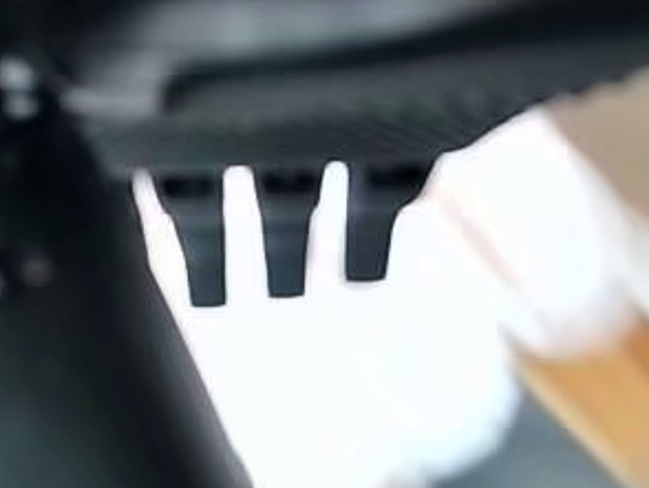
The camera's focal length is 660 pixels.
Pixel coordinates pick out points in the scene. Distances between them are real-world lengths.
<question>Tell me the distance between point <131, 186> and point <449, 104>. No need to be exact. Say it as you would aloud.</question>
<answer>Thirty-four millimetres</answer>
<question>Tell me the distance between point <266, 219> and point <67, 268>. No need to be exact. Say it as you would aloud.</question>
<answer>Eighty-four millimetres</answer>
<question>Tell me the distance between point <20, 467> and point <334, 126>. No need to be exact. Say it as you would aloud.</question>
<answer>Forty-five millimetres</answer>
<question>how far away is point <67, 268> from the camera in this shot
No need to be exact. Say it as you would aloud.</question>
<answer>Fifty-nine millimetres</answer>
